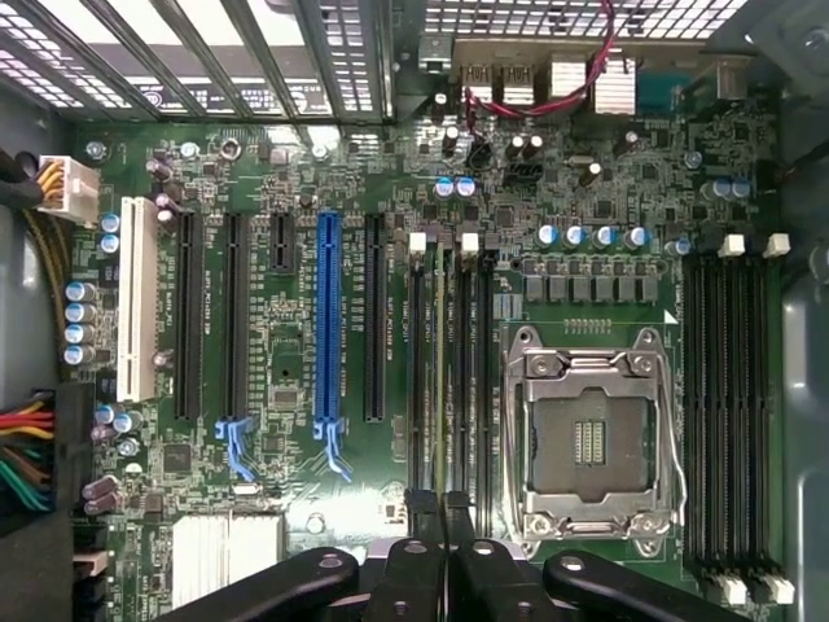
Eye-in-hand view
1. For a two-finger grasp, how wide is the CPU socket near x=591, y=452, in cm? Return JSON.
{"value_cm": 7.8}
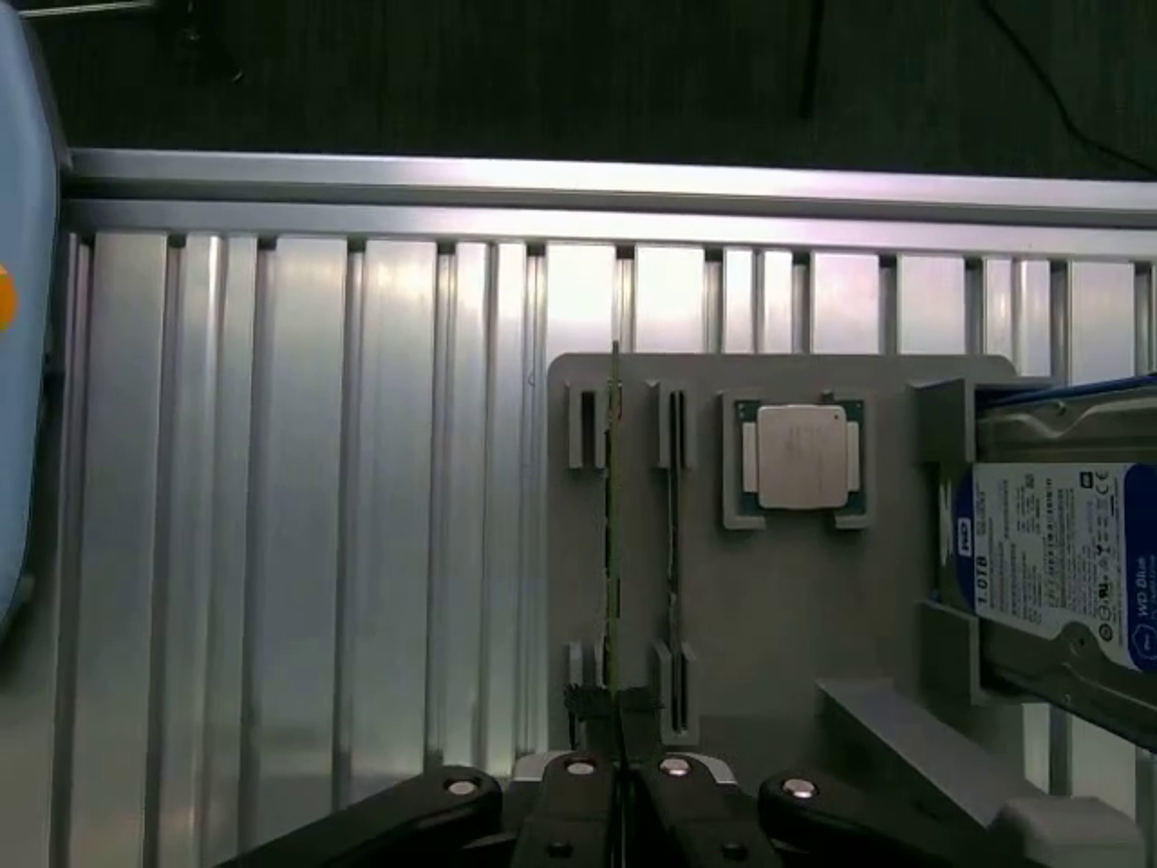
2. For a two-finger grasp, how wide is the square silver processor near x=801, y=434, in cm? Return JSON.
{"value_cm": 3.7}
